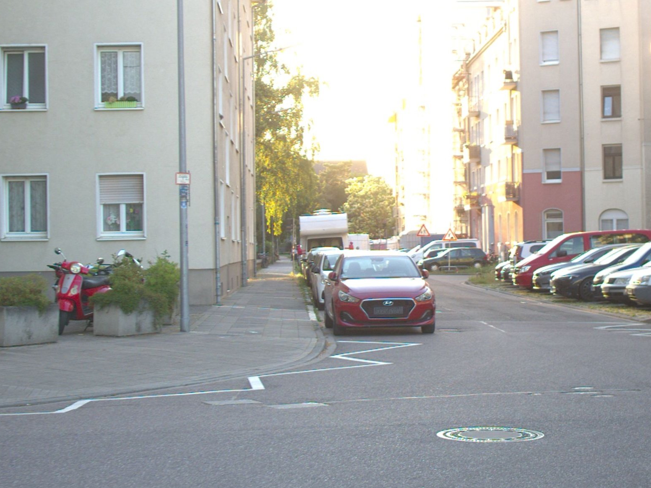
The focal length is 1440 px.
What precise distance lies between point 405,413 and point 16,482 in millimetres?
5025

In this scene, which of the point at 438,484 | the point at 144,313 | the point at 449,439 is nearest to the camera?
the point at 438,484

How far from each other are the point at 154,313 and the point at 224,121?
12.1 metres

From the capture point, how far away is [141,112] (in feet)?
113

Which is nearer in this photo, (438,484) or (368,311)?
(438,484)

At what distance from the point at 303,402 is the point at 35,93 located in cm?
2110

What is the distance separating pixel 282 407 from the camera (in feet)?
48.6

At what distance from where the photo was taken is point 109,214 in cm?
3435

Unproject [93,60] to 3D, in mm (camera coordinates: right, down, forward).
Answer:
(-5556, -4366, 34338)

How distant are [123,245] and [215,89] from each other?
434 cm

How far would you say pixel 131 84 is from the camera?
34653 mm

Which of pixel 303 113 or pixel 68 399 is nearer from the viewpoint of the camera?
pixel 68 399

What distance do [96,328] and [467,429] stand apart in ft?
42.5

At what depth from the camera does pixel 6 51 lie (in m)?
34.3

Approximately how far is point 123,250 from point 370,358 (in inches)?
547

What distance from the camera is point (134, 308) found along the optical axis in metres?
22.7

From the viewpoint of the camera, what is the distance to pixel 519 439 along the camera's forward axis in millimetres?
10931

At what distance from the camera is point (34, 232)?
114 feet

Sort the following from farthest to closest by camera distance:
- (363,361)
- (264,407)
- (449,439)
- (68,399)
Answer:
(363,361), (68,399), (264,407), (449,439)

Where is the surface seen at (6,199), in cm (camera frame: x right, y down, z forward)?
(-764, -105, 3429)

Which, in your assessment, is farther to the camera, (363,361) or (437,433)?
(363,361)

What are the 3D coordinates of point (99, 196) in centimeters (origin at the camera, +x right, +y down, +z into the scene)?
(-540, -113, 3432)

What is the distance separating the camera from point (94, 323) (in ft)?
76.9
